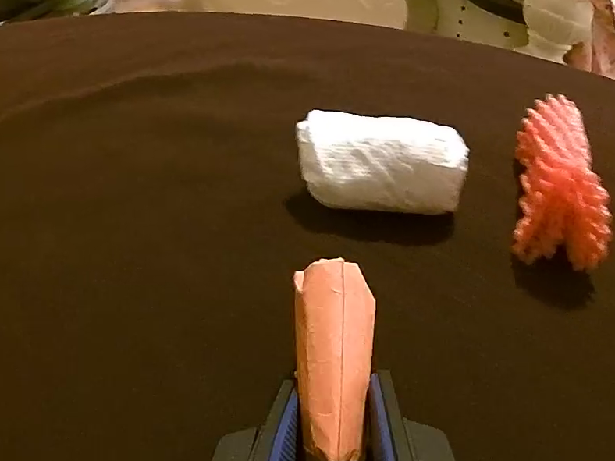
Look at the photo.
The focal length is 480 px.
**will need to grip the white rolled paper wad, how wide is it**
3.8 centimetres.

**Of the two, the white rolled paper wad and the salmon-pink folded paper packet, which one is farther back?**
The white rolled paper wad.

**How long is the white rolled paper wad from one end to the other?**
6.6 centimetres.

